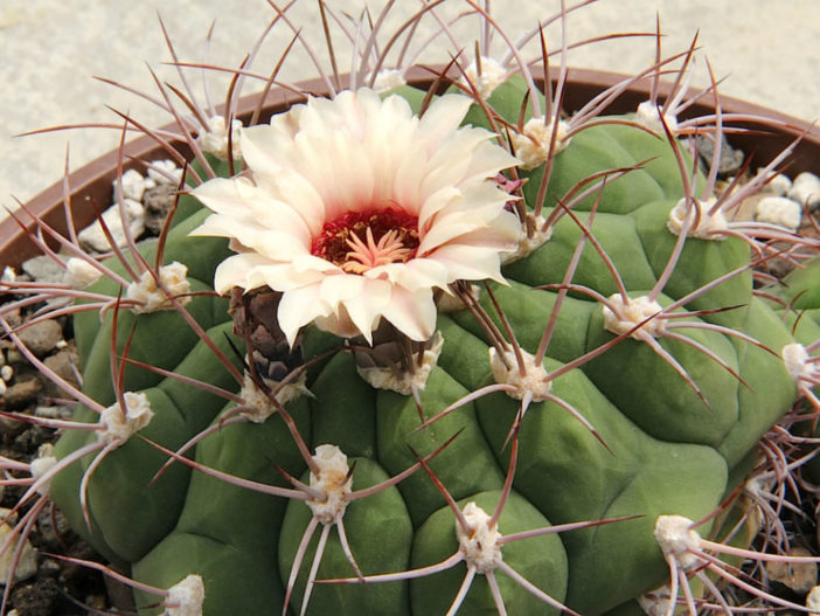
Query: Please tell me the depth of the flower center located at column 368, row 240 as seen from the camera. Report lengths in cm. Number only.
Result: 19.7
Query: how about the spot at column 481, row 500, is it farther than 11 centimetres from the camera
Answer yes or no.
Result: yes
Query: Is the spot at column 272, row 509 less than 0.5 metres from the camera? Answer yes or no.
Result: yes
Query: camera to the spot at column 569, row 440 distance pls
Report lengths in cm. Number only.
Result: 20.8
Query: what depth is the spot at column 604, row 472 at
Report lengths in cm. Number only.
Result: 21.0
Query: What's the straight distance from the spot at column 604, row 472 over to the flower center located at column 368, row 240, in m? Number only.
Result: 0.054
